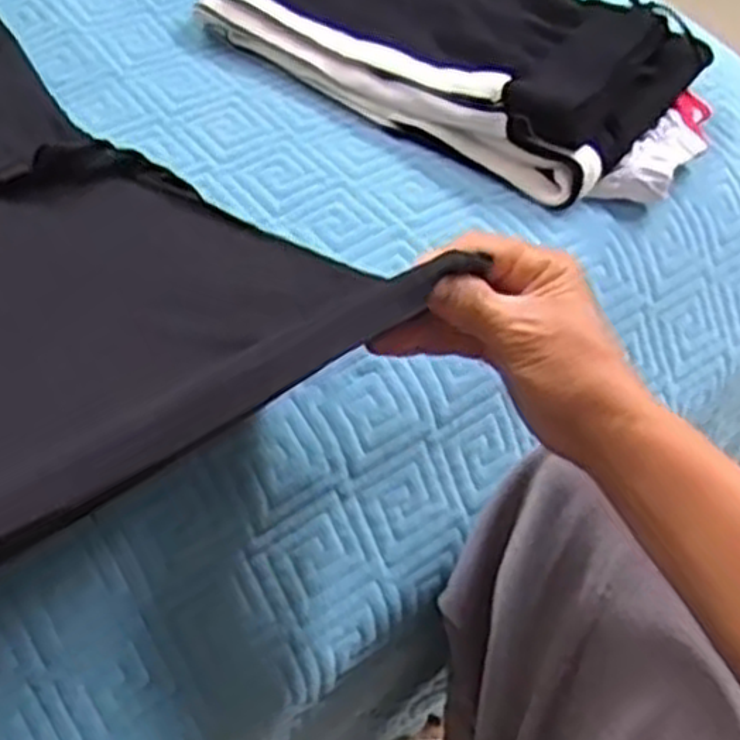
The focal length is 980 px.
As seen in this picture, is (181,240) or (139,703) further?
(181,240)

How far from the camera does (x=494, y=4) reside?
31.48 inches

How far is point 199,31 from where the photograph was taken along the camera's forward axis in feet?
2.596

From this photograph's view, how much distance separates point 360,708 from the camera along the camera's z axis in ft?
2.304

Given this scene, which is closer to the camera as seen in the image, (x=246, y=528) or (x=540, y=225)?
(x=246, y=528)

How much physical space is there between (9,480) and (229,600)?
0.563 feet

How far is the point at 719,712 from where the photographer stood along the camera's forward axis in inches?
18.82

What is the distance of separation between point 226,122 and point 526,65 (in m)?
0.219

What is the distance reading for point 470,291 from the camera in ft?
1.516

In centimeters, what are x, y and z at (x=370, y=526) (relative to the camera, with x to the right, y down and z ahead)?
(0.0, 9.5, 59.6)

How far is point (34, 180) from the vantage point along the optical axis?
2.097ft

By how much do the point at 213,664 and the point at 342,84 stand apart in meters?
0.435

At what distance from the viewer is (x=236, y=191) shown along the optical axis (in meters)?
0.674

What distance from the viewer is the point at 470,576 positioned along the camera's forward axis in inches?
23.12

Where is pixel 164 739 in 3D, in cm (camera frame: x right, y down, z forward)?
(-11.2, 20.1, 52.2)

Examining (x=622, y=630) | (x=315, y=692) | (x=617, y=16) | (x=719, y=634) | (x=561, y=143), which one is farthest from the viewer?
(x=617, y=16)

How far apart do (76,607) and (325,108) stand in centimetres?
42.0

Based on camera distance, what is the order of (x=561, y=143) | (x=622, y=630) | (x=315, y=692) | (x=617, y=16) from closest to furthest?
1. (x=622, y=630)
2. (x=315, y=692)
3. (x=561, y=143)
4. (x=617, y=16)

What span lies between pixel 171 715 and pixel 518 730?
18.8 cm

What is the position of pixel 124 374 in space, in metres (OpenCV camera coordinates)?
(-0.122, 0.003, 0.485)

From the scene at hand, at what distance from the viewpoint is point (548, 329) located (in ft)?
1.508
